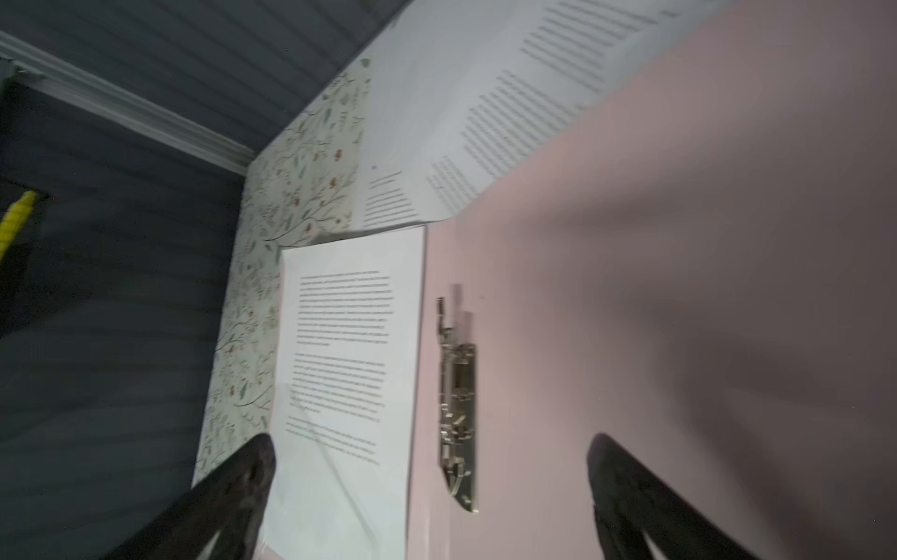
Does the metal clip lie more than 6.9 centimetres away from the gripper's fingertips in a direct line? -> Yes.
Which side of the frame must the printed page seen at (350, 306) be shifted toward so it is in line with the gripper? -> Right.
So if the arm pushes the gripper 30 centimetres forward, do the fingertips end up past the printed page or not? -> Yes.
